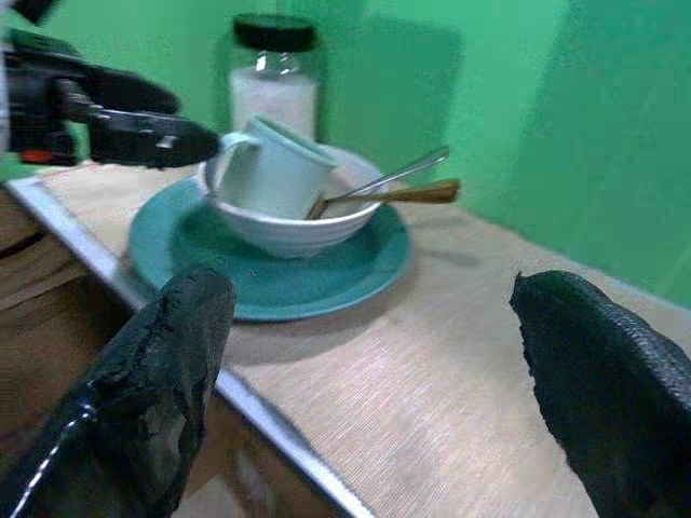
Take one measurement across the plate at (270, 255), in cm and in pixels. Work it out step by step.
Real span ~ 20.6 cm
Edges: (130, 235), (399, 275)
Apparent span = sqrt((399 - 130)**2 + (275 - 235)**2) = 272 px
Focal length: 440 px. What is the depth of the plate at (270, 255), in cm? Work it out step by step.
Depth = focal length * real span / apparent span = 440 * 20.6 / 272 = 33.3 cm
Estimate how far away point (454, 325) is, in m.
0.324
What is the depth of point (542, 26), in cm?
35.9
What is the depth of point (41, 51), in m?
0.223
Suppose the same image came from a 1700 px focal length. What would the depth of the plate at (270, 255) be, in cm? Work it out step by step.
Depth = focal length * real span / apparent span = 1700 * 20.6 / 272 = 128.8 cm
